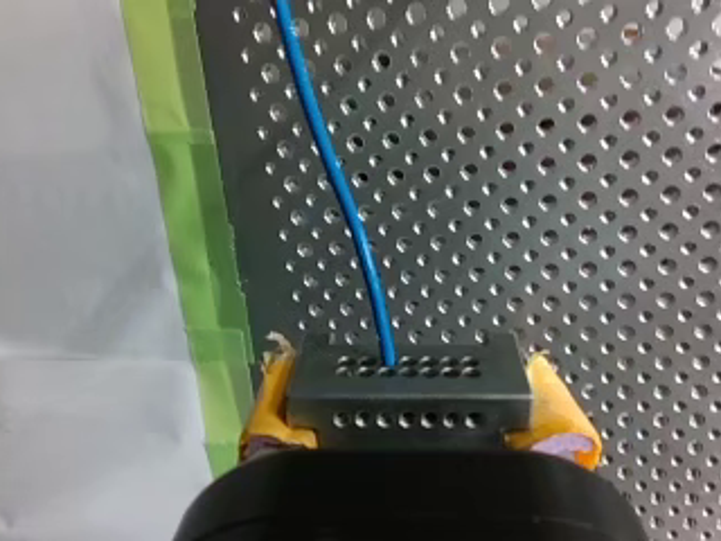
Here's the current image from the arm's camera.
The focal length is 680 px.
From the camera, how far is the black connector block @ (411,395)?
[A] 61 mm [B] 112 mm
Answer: [B] 112 mm
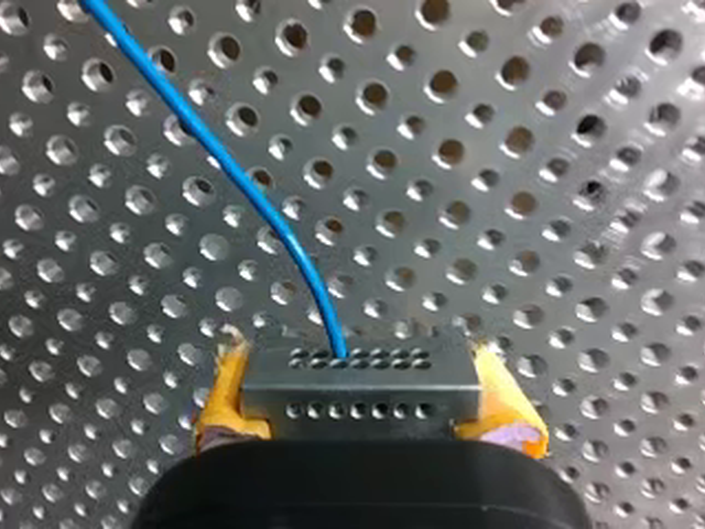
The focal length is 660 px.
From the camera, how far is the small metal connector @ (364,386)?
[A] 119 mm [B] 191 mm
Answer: [A] 119 mm
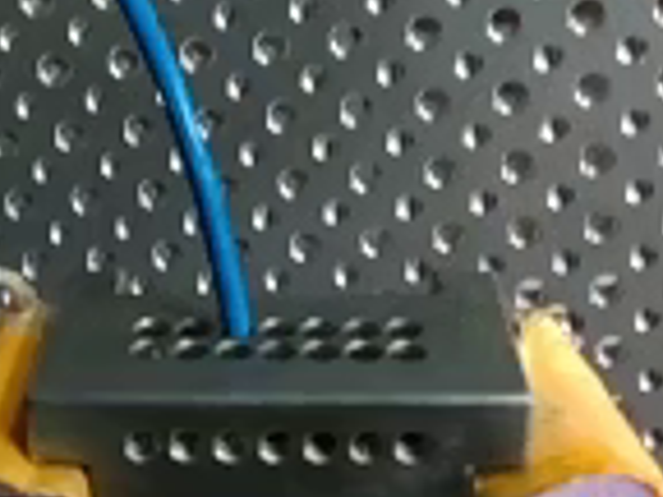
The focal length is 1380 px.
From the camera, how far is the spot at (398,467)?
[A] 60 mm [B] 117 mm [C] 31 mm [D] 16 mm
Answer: [B] 117 mm
